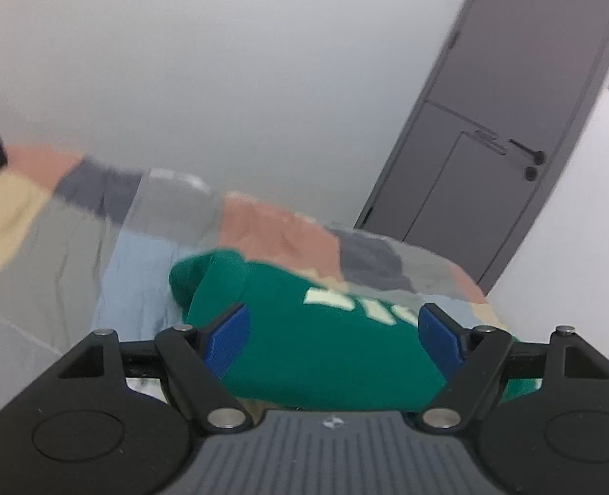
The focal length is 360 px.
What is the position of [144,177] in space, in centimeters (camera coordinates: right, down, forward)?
(-31.6, -13.3, 65.6)

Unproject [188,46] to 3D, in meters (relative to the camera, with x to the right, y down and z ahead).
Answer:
(-0.487, -0.799, 1.254)

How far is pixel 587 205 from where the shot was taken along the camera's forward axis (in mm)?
889

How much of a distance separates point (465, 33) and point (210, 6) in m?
1.145

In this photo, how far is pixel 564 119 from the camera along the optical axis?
0.962 m

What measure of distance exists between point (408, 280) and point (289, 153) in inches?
43.36

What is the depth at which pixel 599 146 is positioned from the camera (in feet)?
2.794

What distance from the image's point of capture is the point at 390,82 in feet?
5.194

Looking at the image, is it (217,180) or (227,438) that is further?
(217,180)

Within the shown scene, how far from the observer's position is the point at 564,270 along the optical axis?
3.080 ft

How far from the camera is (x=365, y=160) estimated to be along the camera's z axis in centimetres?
180.6

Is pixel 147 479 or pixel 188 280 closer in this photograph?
pixel 147 479

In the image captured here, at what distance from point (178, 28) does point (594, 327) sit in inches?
71.31

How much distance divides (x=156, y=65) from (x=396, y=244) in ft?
3.863

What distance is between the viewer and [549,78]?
1.003m

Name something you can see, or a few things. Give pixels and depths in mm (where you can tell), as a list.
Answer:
- patchwork bedspread (44, 231): 446 mm
- white wall (263, 66): 1393 mm
- green sweatshirt (317, 348)
- grey door (521, 104): 1120 mm

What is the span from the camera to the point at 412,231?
157.9cm

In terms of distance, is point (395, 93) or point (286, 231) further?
point (395, 93)
